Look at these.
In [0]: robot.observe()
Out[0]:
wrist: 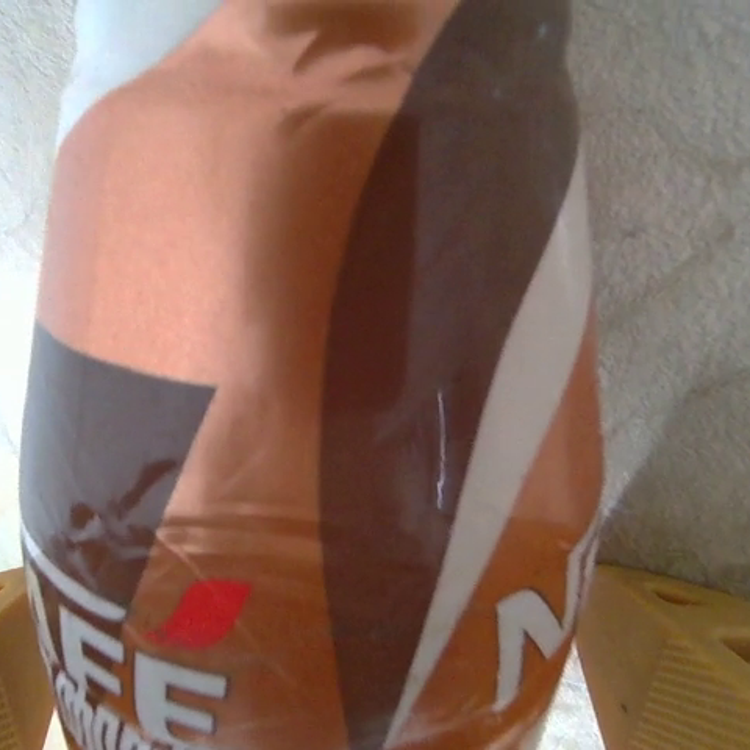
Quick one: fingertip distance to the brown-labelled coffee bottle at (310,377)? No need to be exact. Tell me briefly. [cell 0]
approx 51 millimeters
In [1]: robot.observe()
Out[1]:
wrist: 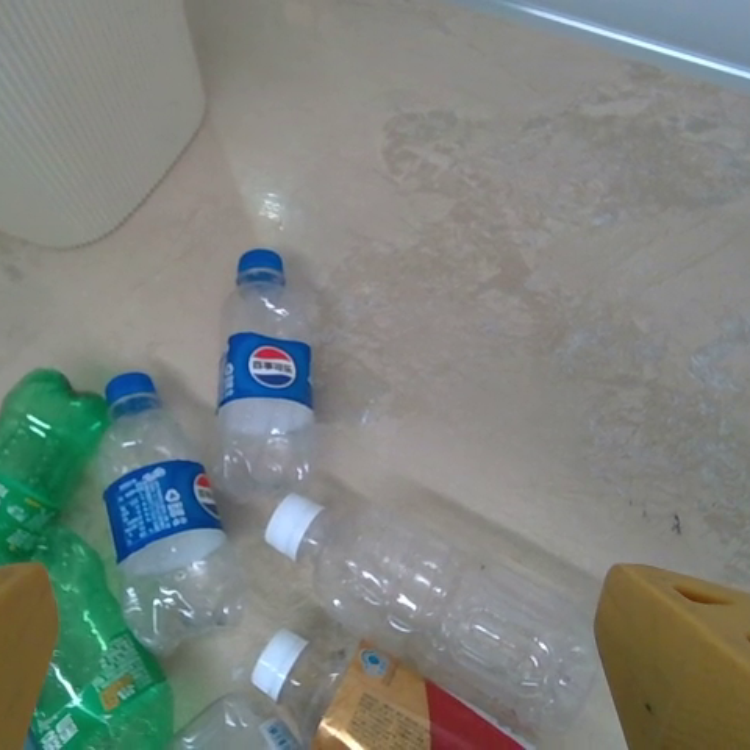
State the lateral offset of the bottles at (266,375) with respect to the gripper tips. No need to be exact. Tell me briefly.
Should be 33 millimeters left.
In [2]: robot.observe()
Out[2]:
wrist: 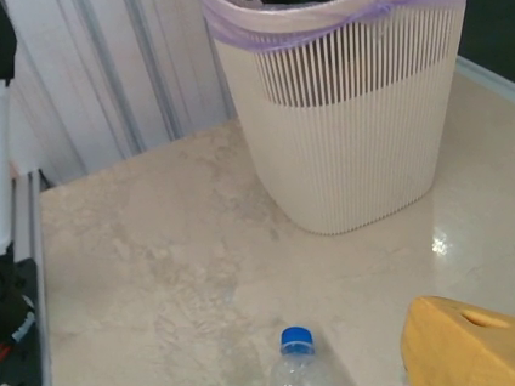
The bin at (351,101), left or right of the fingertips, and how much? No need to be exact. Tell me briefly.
Just about 146 millimeters right.
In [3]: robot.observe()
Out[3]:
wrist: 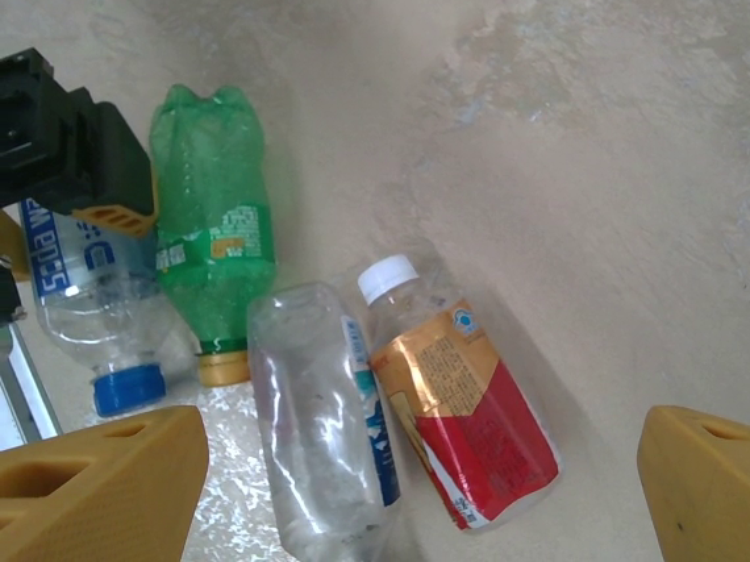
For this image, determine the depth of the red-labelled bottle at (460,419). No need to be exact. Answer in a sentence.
Its depth is about 229 millimeters.
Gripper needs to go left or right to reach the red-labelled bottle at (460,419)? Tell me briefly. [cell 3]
Right, that's it.
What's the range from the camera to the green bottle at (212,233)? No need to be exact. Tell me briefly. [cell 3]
Close to 262 millimeters.
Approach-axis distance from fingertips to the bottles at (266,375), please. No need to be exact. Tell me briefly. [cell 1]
Approximately 233 millimeters.
